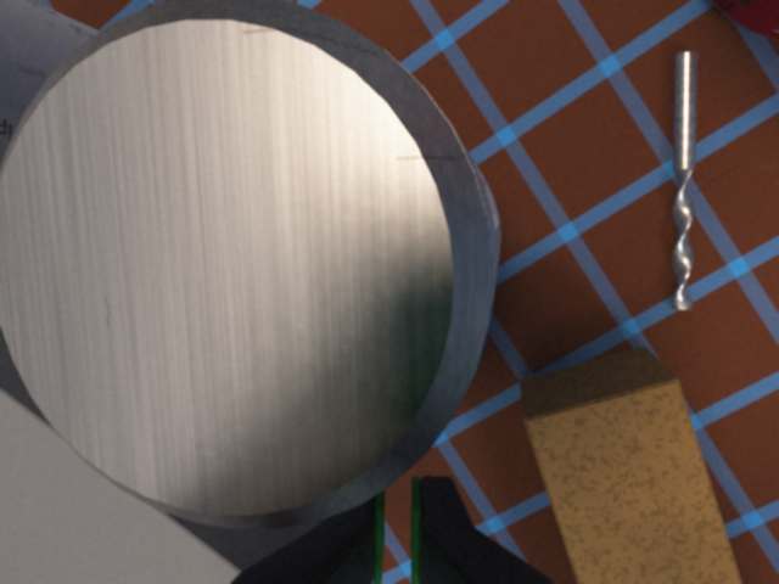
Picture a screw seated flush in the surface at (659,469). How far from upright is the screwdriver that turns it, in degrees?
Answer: 0°
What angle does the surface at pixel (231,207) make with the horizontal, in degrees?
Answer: 0°
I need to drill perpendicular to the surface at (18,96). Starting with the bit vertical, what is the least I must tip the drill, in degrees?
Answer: 90°
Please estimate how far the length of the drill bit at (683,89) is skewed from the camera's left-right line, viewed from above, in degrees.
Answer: 87°
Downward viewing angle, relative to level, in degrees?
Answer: 77°
